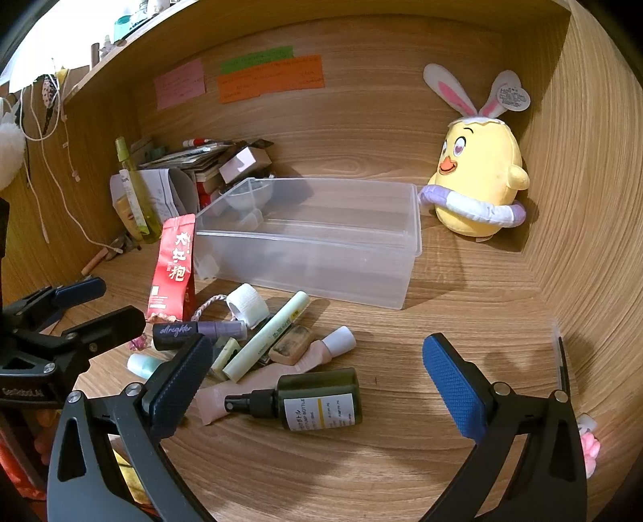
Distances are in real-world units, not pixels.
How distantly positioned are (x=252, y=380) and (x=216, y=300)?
0.412ft

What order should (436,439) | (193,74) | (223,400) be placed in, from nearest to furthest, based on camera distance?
(436,439) < (223,400) < (193,74)

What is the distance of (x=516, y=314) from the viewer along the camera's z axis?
0.202 meters

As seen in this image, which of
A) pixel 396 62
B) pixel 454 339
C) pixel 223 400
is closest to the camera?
pixel 223 400

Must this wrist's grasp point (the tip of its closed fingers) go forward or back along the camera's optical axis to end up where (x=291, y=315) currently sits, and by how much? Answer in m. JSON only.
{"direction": "forward", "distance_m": 0.089}

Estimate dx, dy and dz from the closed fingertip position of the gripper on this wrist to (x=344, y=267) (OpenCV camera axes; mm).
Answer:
(21, -35, 77)

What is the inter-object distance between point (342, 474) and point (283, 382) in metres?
0.079

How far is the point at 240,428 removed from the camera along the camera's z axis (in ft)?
0.508

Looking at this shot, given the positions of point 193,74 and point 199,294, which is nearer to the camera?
point 199,294

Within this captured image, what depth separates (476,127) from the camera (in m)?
0.222

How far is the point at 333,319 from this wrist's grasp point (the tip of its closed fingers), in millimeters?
109

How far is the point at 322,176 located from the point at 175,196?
27.2 centimetres

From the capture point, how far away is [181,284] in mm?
252

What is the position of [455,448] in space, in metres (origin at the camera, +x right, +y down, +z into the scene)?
(0.098, 0.130, 0.120)

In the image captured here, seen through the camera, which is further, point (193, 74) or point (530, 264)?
point (193, 74)

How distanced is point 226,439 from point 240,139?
0.494 meters

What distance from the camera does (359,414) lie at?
0.130m

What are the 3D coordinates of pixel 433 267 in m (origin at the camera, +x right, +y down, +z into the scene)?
(0.141, 0.002, 0.280)

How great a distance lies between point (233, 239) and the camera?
0.772 ft

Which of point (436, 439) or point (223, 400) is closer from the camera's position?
point (436, 439)

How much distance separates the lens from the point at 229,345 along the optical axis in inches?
7.54

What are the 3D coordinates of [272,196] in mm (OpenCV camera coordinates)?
(-71, -109, 374)

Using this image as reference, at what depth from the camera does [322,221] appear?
37.0 centimetres

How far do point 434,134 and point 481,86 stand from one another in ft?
0.411

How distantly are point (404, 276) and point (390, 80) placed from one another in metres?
0.324

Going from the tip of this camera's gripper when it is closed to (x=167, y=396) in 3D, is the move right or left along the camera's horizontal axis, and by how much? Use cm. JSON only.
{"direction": "left", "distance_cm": 5.0}

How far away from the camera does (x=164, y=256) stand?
0.261m
